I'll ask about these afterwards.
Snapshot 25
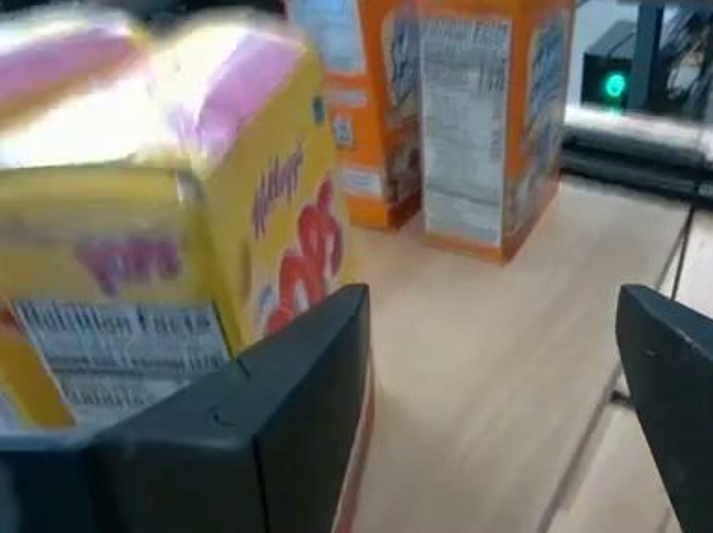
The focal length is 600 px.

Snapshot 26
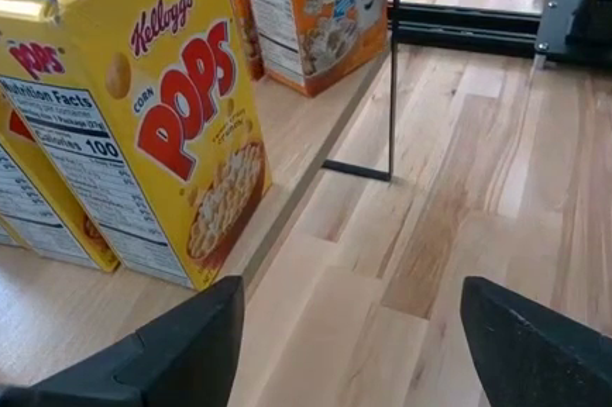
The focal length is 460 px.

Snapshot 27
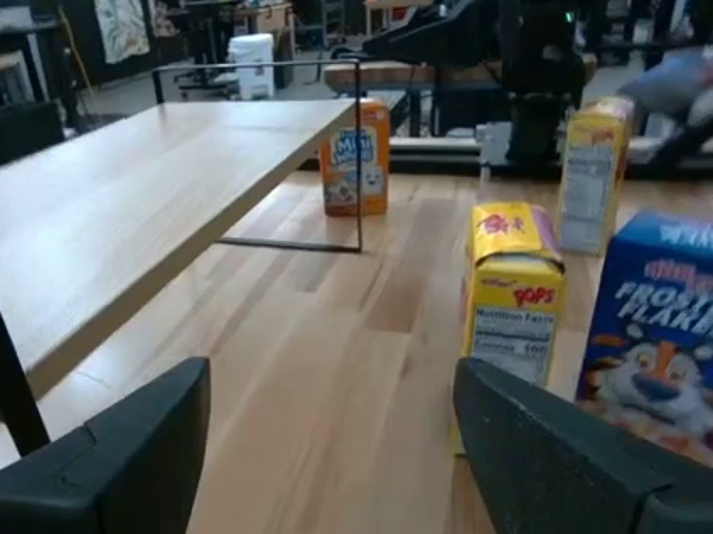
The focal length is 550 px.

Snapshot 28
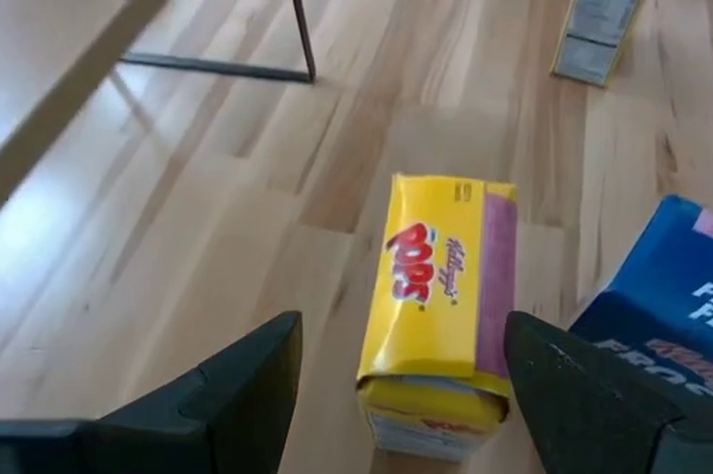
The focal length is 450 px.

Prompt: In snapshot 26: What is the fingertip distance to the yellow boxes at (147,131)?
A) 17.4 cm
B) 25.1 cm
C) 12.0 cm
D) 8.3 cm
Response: D

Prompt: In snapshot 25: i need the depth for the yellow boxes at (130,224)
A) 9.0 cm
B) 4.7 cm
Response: A

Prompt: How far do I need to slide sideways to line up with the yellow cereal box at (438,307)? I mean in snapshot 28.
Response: Right 0.8 cm

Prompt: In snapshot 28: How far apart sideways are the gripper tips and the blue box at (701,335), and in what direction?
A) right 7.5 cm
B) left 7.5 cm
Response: A

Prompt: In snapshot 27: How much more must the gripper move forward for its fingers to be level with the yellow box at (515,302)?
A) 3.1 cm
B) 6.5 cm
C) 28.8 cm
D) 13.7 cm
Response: D

